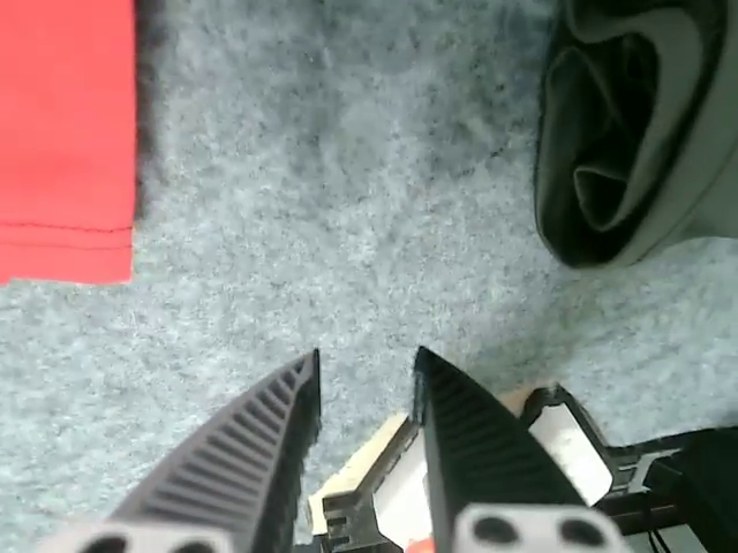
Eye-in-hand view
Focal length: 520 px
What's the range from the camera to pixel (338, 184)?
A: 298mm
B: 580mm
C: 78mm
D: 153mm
D

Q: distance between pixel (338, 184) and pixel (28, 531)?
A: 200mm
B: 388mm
A

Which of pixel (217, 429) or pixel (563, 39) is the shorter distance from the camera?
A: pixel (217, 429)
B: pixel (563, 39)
A

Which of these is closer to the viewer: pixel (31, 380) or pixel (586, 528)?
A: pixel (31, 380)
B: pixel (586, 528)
B

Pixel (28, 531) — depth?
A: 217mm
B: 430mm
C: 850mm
A

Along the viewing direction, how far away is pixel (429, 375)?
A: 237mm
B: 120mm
B

